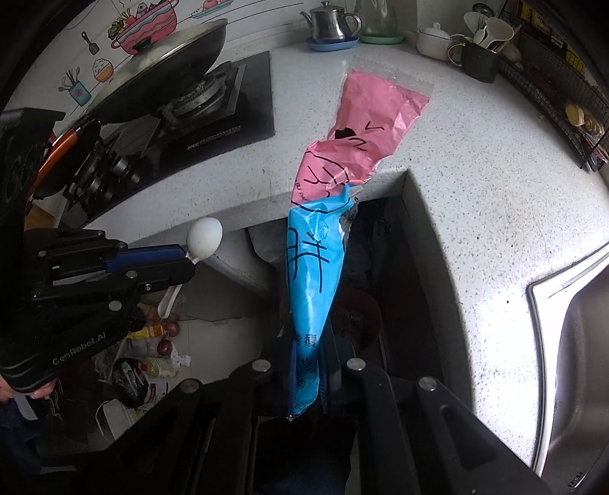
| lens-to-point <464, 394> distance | 145mm |
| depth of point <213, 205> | 260mm |
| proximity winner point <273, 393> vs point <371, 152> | point <273, 393> |
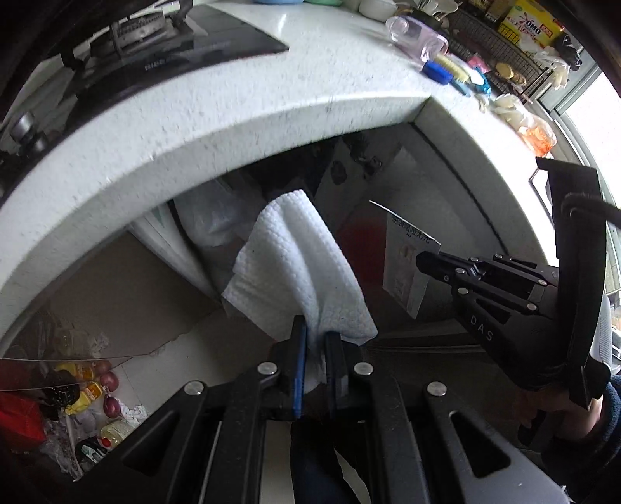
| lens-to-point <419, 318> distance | 470mm |
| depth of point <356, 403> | 63mm |
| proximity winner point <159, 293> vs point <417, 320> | point <159, 293> |
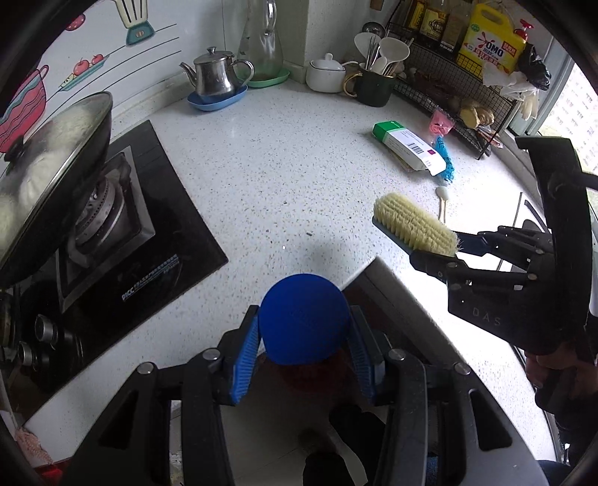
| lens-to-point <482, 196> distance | 330mm |
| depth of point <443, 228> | 161mm |
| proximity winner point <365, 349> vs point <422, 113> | point <365, 349> |
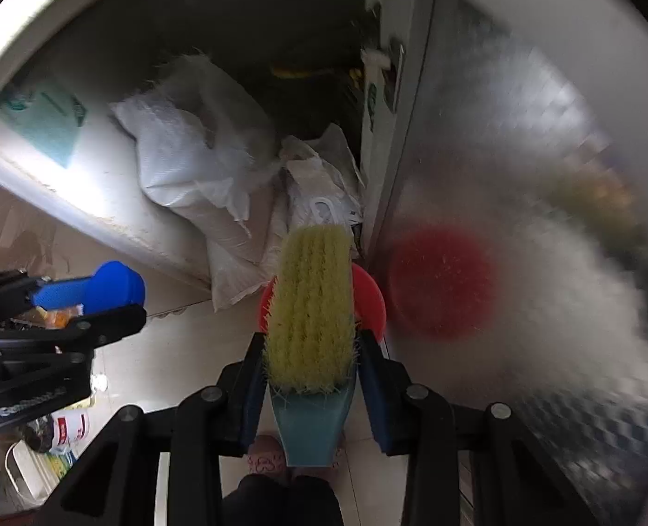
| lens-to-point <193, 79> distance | 277mm |
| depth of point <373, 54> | 170mm |
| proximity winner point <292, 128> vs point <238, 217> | point <238, 217> |
